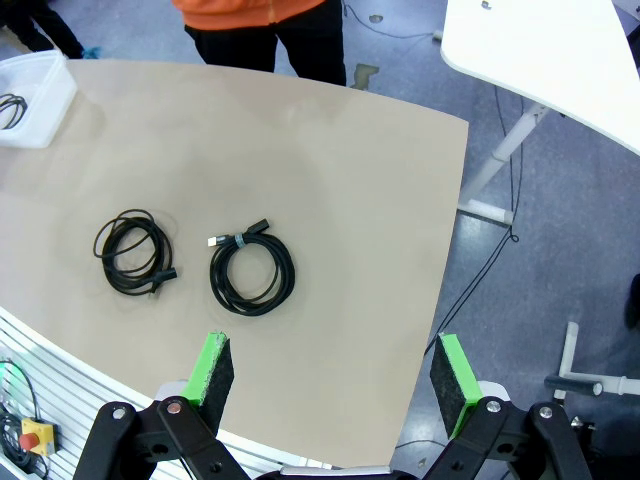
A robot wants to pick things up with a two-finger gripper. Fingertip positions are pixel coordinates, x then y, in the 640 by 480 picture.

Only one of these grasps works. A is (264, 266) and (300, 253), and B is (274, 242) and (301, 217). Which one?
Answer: A

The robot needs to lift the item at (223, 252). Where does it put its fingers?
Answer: [[252, 282], [310, 264]]

